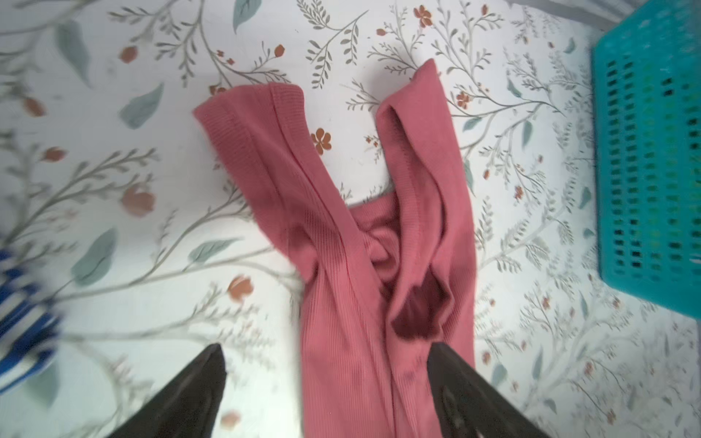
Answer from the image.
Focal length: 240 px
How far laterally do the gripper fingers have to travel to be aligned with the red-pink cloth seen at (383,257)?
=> 40mm to the right
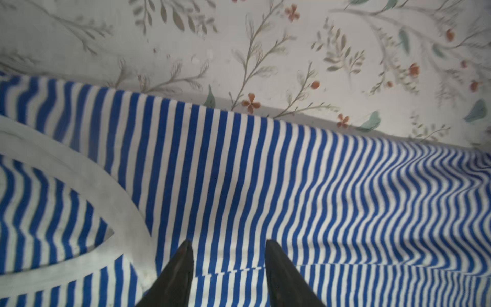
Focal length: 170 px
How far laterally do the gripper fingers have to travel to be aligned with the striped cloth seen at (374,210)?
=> 120mm to the right
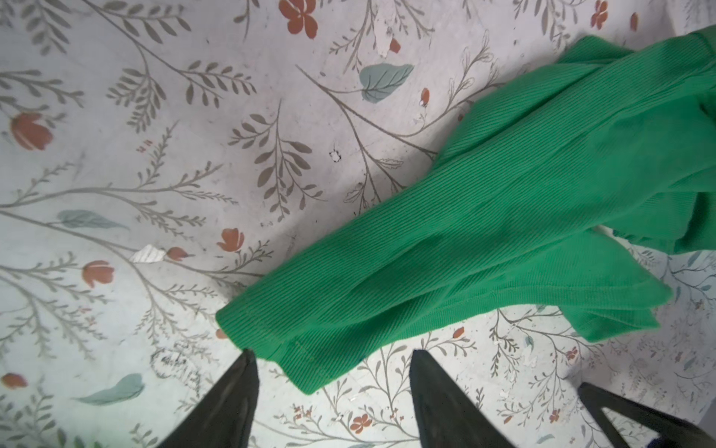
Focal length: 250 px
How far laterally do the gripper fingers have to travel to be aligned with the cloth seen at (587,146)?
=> 159mm to the right
